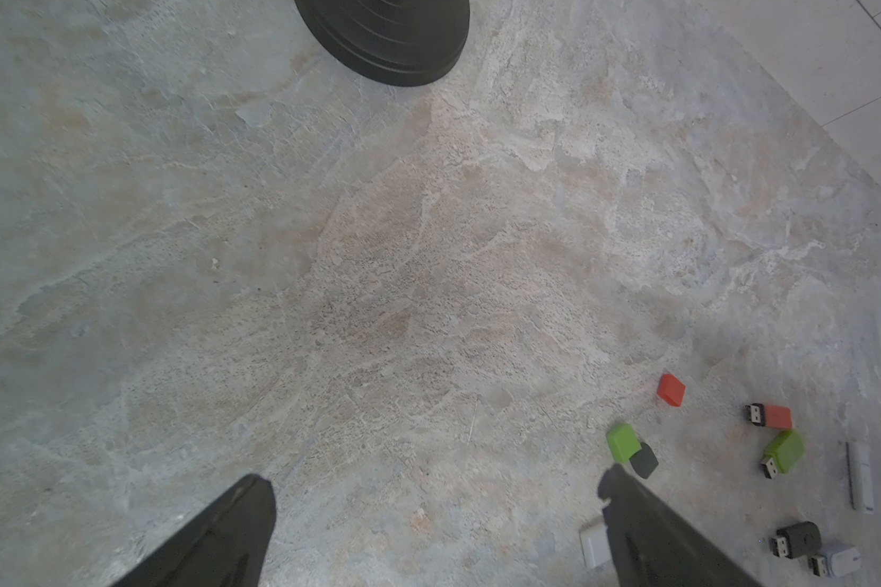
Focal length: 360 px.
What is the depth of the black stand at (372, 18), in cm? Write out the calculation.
Physical size ≈ 10.4 cm
Edge pixels: (303, 18), (469, 18)
Size in the image = 469 - 303 = 166 px
Depth = focal length * physical size / size in the image = 360 * 10.4 / 166 = 22.6 cm
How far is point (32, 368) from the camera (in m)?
0.14
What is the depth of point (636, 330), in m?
0.26
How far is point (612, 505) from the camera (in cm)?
8.6
